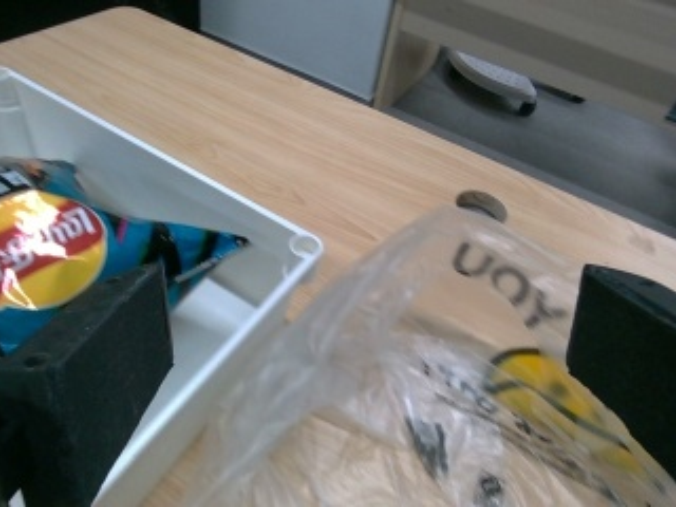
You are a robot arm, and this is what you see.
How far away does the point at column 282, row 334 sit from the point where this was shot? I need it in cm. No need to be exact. From the lens, the point at column 282, row 334 is about 23 cm away.
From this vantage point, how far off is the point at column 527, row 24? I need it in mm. Relative to the camera, the point at column 527, row 24 sits at a depth of 1228 mm.
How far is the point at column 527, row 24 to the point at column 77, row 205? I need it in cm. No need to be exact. The point at column 527, row 24 and the point at column 77, row 205 sit about 133 cm from each other.
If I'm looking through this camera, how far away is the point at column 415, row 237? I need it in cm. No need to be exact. Along the camera's viewing axis, the point at column 415, row 237 is 26 cm out.
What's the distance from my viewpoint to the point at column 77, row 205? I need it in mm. The camera is separated from the point at column 77, row 205 by 213 mm.
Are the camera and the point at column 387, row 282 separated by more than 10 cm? yes
